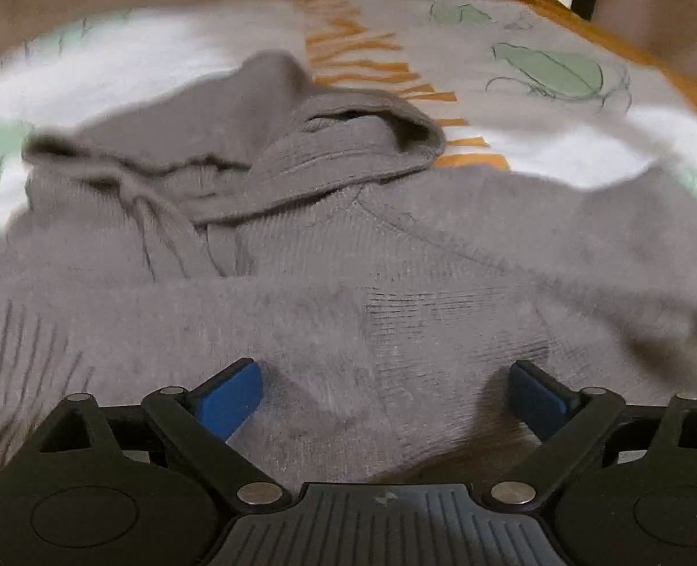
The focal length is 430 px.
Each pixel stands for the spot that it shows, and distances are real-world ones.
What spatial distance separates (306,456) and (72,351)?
0.334 ft

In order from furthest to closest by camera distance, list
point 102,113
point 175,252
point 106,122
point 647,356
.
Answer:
point 102,113 → point 106,122 → point 175,252 → point 647,356

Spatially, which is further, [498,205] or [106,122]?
[106,122]

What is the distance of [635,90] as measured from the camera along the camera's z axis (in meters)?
0.369

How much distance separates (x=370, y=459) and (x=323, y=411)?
2.2cm

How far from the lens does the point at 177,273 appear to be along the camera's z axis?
0.170 m

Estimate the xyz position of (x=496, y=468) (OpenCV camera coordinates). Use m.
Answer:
(0.045, 0.058, 0.119)

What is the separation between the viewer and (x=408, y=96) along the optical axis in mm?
320

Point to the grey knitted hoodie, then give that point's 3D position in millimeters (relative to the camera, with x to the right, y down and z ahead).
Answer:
(390, 253), at (18, -13, 185)

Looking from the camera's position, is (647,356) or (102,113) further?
(102,113)

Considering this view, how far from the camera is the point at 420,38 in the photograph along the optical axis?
434mm

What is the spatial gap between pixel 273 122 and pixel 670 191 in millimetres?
247

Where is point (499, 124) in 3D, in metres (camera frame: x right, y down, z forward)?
(0.110, -0.117, 0.286)

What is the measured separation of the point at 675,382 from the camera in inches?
5.07

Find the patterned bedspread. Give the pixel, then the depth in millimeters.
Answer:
(534, 40), 461 millimeters

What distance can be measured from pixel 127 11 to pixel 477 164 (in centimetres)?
69.7

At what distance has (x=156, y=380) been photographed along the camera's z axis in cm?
13.8

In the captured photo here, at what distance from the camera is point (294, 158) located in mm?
209

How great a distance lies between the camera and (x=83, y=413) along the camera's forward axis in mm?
79
